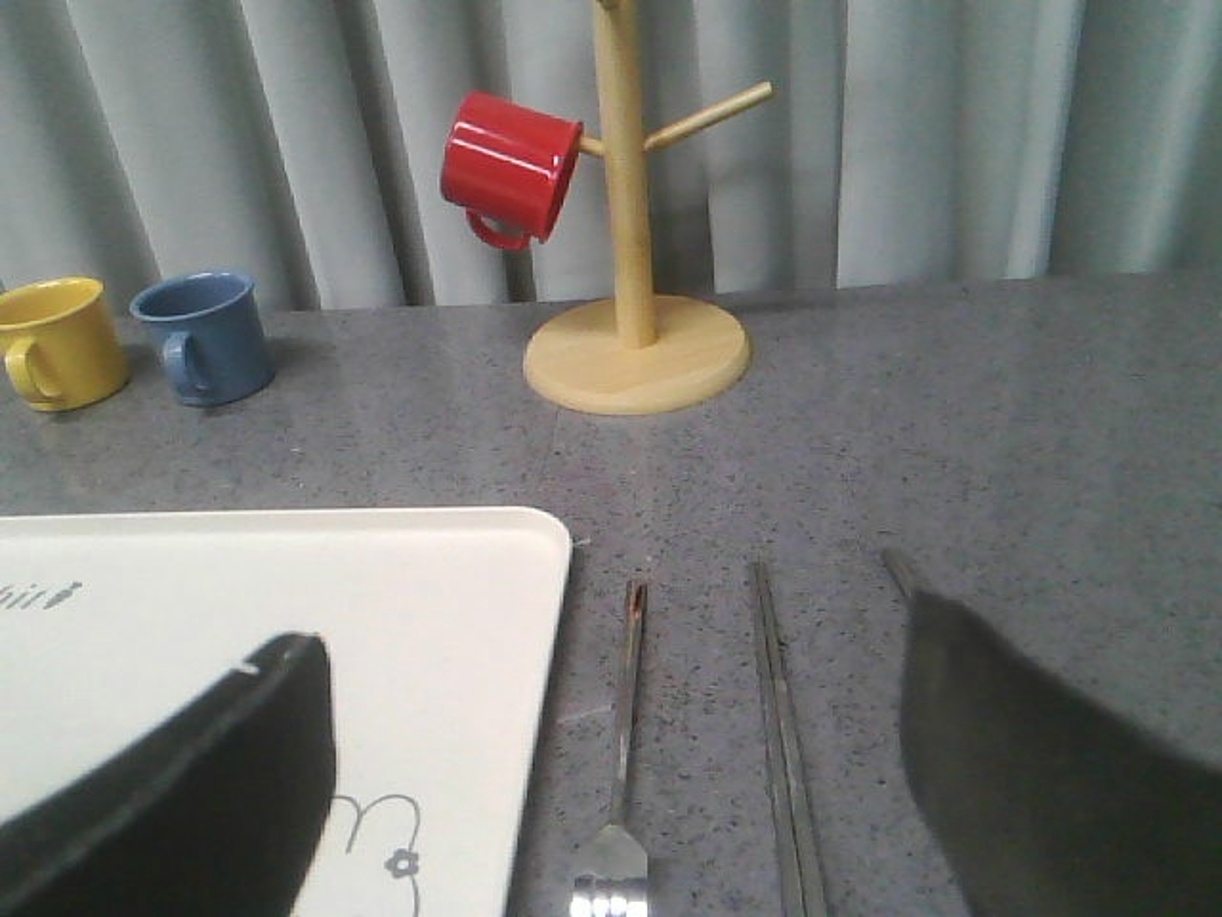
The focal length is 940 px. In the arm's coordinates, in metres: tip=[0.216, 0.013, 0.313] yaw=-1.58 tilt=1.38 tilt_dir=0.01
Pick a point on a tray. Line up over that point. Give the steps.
Tray: at (128, 612)
Spot straight below the gripper: below the picture
Gap right in the picture ≈ -0.252 m
Gap up in the picture ≈ 0.250 m
Picture right, in the arm's axes = (cos(yaw), sin(yaw)) = (cos(-1.58), sin(-1.58)) = (-0.009, -1.000)
Picture up, in the arm's axes = (-sin(yaw), cos(yaw)) = (1.000, -0.009)
Move = gap right * picture right + gap up * picture up = -0.252 * (-0.009, -1.000) + 0.250 * (1.000, -0.009) = (0.252, 0.250) m
New position = tip + move = (0.216, 0.013) + (0.252, 0.250) = (0.468, 0.263) m
Distance to move = sqrt(0.252^2 + 0.250^2) = 0.355 m
Lined up already (within 0.02 m)? 0.355 >= 0.02, so no
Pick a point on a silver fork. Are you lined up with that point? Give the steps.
Silver fork: at (613, 860)
Spot straight below the gripper: below the picture
Gap right in the picture ≈ -0.028 m
Gap up in the picture ≈ 0.117 m
Picture right, in the arm's axes = (cos(yaw), sin(yaw)) = (cos(-1.58), sin(-1.58)) = (-0.009, -1.000)
Picture up, in the arm's axes = (-sin(yaw), cos(yaw)) = (1.000, -0.009)
Move = gap right * picture right + gap up * picture up = -0.028 * (-0.009, -1.000) + 0.117 * (1.000, -0.009) = (0.117, 0.027) m
New position = tip + move = (0.216, 0.013) + (0.117, 0.027) = (0.333, 0.040) m
Distance to move = sqrt(0.117^2 + 0.027^2) = 0.120 m
Lined up (within 0.02 m)? 0.120 >= 0.02, so no
